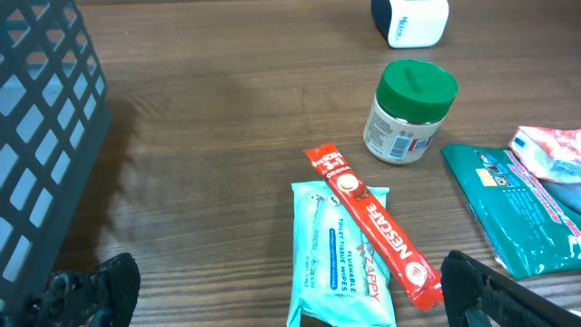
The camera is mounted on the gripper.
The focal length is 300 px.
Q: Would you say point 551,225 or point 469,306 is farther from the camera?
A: Point 551,225.
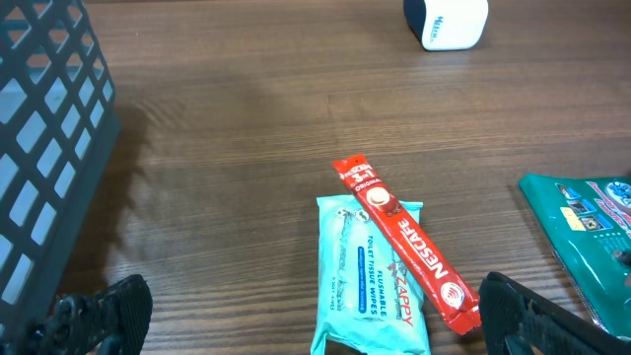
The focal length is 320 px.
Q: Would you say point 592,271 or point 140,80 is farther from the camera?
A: Point 140,80.
